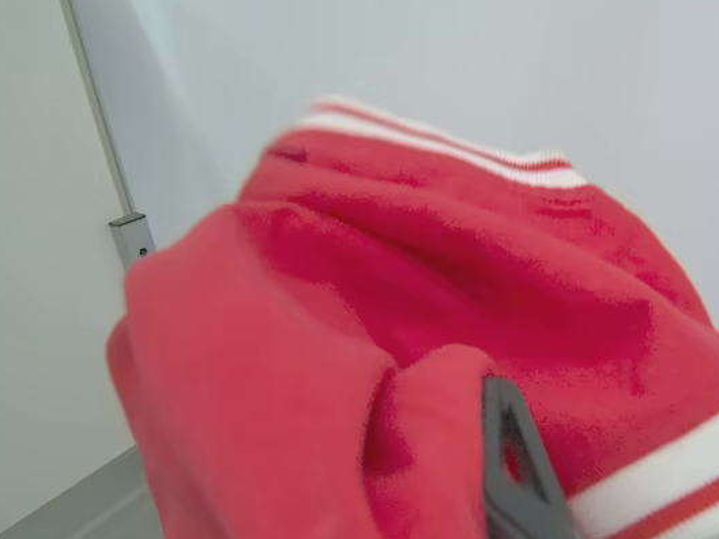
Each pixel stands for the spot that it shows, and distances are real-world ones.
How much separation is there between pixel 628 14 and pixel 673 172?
0.15 m

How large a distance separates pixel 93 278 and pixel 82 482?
0.816 feet

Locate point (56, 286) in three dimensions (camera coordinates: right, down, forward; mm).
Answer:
(-341, 23, 834)

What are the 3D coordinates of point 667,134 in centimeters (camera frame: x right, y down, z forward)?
(28.5, -12.9, 60.3)

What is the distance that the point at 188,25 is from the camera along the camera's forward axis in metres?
0.97

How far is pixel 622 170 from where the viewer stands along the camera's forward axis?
0.64 m

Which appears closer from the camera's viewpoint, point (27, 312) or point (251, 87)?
point (27, 312)

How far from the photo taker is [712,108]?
22.43 inches

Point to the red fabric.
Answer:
[375,383]

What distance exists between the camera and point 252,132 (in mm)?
969

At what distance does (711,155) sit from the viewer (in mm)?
583

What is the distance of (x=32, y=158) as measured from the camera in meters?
0.82

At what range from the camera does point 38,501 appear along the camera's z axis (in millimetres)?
817

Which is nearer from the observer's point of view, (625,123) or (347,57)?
(625,123)

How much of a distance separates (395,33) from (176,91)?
0.40 metres

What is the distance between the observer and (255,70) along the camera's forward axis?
0.92m

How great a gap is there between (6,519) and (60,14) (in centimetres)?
56.7
